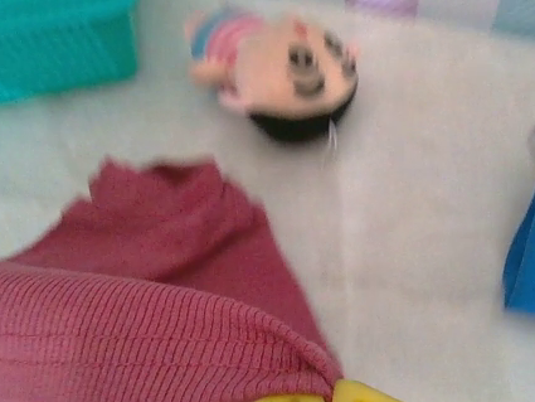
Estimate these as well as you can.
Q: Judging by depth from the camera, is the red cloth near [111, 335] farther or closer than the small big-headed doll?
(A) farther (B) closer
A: (B)
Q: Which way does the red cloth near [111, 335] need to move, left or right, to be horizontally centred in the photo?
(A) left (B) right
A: (B)
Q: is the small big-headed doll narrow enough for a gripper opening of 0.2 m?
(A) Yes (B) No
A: (A)
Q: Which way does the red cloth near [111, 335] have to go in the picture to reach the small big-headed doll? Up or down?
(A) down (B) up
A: (B)
